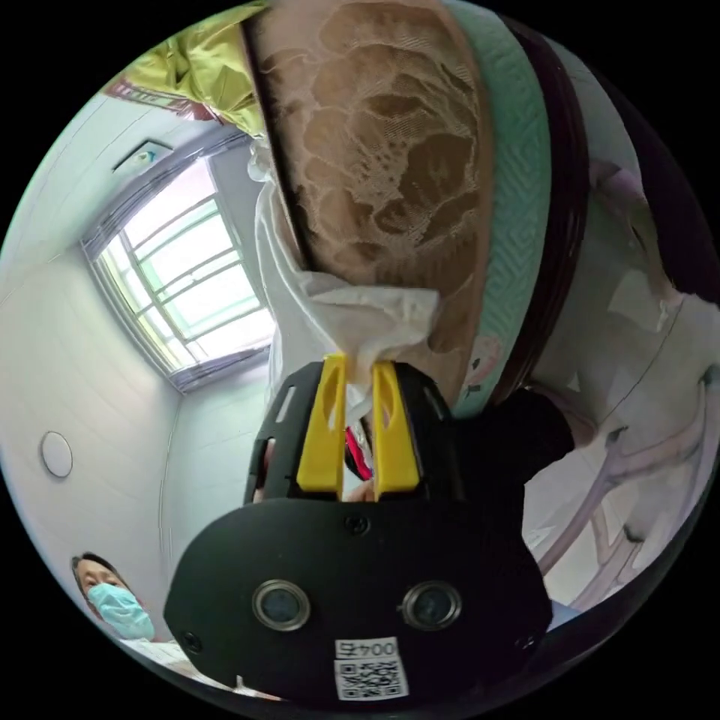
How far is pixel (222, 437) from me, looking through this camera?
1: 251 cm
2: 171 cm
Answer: 1
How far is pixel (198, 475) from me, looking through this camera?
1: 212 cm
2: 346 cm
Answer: 1
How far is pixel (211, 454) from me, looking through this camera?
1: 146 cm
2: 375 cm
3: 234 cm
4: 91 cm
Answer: 3
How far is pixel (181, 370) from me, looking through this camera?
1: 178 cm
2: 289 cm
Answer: 2
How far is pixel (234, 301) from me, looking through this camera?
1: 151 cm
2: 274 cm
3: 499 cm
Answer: 2
